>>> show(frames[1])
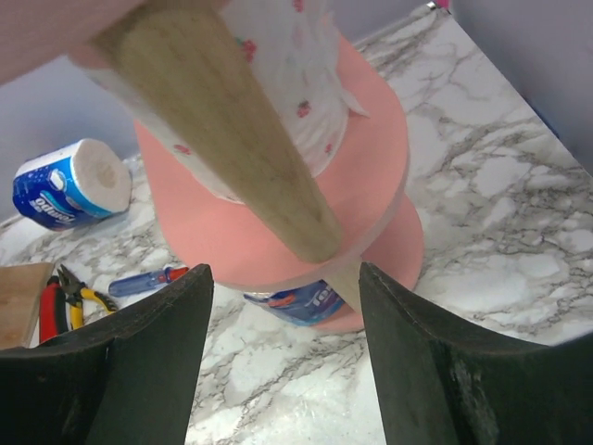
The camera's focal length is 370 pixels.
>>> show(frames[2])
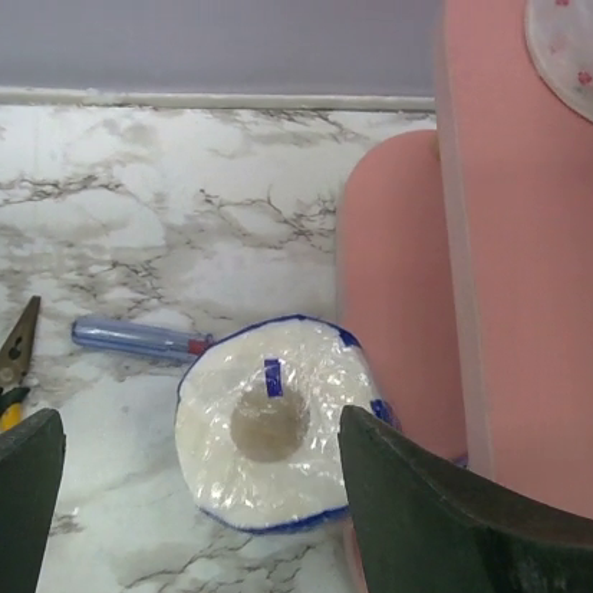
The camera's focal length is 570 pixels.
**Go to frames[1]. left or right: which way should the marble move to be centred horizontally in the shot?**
Left

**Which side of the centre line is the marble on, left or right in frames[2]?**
Left

